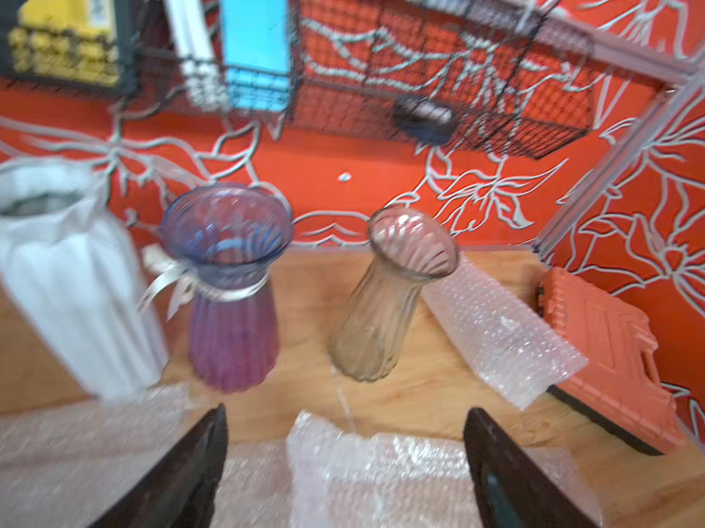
### Hauling the purple vase seen at (233, 320) over to the white vase seen at (66, 293), which side of the purple vase seen at (233, 320) is the leading side, left or right?
1: left
2: right
1: left

### Which way, left or right in the image, would the purple vase seen at (233, 320) be shoved if the white vase seen at (66, 293) were pushed straight into it?
1: left
2: right
2: right

